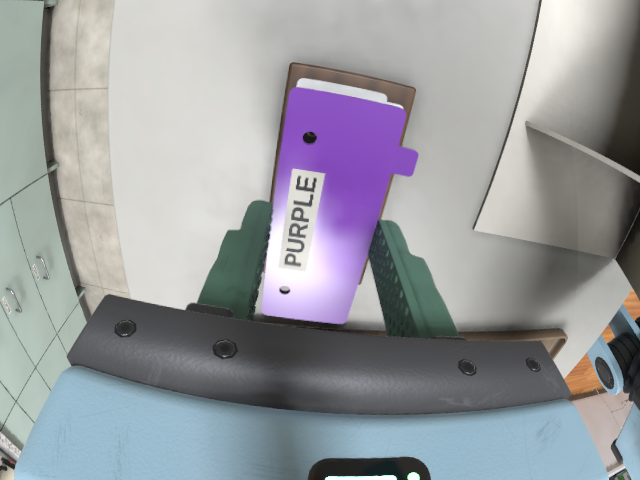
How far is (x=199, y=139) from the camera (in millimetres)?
184

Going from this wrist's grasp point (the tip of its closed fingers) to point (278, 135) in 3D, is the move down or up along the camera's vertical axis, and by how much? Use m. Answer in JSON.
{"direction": "up", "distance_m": 0.053}

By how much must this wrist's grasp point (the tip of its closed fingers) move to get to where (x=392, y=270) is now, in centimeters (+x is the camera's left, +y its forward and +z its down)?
(-2.6, -3.3, 1.7)

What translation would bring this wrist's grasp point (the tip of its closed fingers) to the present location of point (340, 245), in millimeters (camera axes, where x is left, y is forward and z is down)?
(-9, 4, 8)

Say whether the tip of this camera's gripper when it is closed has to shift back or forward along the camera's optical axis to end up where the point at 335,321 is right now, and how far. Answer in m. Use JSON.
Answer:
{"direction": "forward", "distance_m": 0.030}

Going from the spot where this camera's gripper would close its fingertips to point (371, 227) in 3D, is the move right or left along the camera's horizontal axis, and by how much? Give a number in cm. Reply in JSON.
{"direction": "right", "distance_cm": 2.3}

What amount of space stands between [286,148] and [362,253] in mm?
63

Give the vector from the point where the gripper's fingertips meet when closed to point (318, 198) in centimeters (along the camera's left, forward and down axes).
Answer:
(0.2, -0.9, -1.3)

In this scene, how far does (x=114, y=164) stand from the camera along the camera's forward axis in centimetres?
18.8

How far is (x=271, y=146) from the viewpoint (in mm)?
188

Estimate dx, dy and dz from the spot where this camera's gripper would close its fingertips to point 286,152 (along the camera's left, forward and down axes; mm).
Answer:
(15, -20, -31)

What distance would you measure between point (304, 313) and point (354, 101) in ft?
0.372

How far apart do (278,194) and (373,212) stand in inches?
1.71

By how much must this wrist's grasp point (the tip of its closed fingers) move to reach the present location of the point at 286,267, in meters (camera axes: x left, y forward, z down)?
(0.018, 0.010, 0.019)

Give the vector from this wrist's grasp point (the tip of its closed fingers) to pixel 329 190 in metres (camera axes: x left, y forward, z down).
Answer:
(-0.003, -0.011, -0.016)

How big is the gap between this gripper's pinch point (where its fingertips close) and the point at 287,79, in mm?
82

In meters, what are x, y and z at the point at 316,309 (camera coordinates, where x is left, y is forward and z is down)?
(0.002, 0.177, 0.038)

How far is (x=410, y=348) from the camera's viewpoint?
66 millimetres

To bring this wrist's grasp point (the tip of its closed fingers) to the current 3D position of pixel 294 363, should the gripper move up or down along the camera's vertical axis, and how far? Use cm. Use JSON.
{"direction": "down", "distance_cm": 2.8}

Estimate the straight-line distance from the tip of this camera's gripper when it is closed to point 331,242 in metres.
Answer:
0.008
